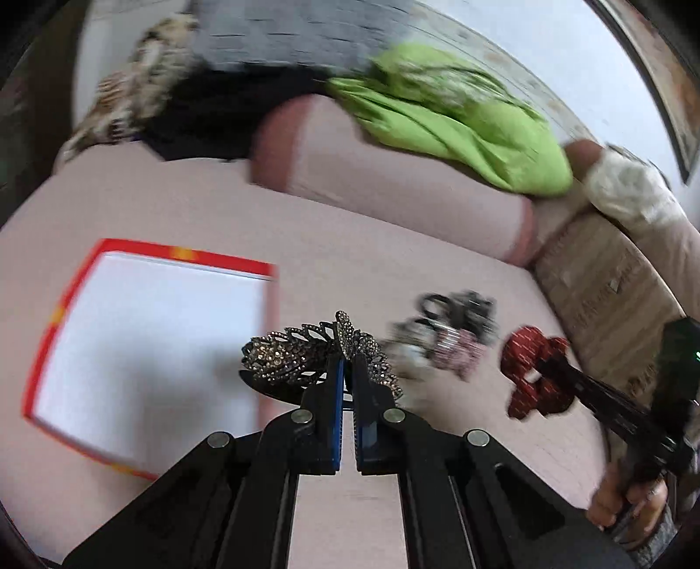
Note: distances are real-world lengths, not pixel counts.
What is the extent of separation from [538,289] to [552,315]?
3.85 inches

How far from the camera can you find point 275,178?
523 mm

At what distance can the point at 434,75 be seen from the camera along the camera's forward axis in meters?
0.420

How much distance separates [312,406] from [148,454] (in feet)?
0.653

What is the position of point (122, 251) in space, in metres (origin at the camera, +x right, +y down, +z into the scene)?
(-0.302, -0.055, 0.263)

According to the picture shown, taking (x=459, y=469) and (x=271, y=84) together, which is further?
(x=271, y=84)

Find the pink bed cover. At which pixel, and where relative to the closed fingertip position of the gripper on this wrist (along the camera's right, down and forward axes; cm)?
(350, 245), offset (0.4, -11.7, 32.9)

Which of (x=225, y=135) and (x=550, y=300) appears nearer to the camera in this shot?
(x=225, y=135)

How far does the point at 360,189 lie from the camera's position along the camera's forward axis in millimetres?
549

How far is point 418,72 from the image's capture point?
413 millimetres

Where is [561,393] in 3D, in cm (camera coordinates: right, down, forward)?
(17.0, 8.0, 15.3)

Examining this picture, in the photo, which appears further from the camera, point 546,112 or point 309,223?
point 546,112

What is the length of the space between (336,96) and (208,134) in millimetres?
312

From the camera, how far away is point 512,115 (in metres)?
0.462

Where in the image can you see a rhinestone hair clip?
(306, 355)

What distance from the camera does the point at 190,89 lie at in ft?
1.377

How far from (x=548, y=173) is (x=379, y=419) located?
2.680 ft

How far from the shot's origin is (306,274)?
37.6 centimetres

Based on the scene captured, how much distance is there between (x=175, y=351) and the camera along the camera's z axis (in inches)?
8.90
